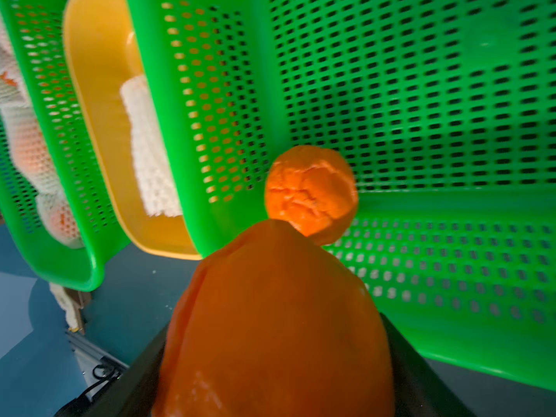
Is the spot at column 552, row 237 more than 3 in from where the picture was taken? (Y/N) Y.
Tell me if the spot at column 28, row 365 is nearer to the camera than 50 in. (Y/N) Y.
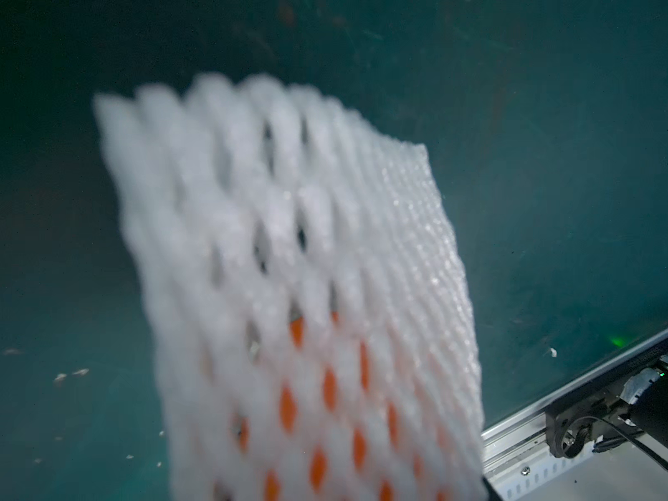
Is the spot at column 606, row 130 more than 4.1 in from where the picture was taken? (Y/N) Y.
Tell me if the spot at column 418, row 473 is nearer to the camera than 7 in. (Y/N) Y.
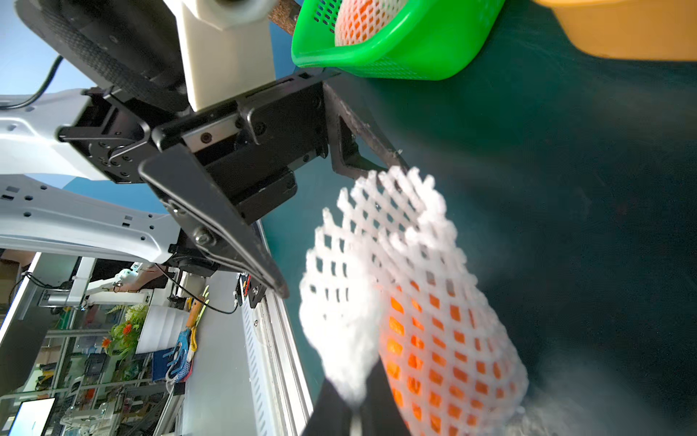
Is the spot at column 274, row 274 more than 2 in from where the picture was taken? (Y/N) Y.
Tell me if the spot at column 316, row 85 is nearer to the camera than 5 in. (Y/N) N.
